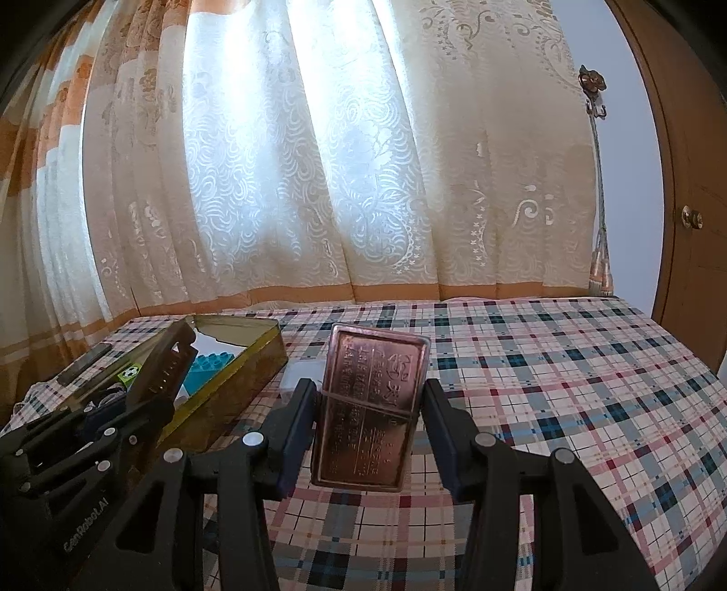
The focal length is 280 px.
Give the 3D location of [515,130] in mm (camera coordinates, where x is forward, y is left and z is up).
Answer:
(315, -227, 280)

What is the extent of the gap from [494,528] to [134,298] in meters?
0.833

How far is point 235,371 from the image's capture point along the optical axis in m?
0.247

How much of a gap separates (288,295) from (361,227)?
19.3 cm

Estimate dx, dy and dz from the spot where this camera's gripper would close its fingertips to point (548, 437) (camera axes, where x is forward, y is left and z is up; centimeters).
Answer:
(4.9, -14.8, -6.6)

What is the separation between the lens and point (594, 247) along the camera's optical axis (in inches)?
15.74

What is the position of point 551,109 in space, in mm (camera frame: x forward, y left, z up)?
(283, -297, 327)

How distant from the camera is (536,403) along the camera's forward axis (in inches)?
8.58

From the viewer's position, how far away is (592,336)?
0.975 ft

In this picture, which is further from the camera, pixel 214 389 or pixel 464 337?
pixel 464 337

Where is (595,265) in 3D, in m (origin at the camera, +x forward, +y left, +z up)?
(0.417, -0.458, 0.097)

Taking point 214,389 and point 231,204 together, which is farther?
point 231,204

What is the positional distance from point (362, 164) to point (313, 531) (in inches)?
17.44

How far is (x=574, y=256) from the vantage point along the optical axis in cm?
39.3

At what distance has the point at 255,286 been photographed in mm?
531

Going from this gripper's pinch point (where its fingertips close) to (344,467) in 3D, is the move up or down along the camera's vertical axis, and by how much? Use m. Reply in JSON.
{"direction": "down", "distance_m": 0.029}

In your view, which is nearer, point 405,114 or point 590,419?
point 590,419

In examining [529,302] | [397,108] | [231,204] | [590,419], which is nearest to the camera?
[590,419]

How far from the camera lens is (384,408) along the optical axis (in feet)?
0.362

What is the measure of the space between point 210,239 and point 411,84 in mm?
445

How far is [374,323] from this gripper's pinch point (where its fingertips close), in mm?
286

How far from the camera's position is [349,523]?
0.142 meters

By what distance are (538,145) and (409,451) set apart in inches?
18.01

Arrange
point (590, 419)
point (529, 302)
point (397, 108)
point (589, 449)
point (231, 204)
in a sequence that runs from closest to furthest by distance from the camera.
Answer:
point (589, 449), point (590, 419), point (397, 108), point (529, 302), point (231, 204)

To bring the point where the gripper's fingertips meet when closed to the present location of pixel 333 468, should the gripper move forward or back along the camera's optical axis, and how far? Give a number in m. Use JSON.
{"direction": "back", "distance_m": 0.023}

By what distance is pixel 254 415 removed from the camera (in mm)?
246

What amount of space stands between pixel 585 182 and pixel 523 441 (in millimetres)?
435
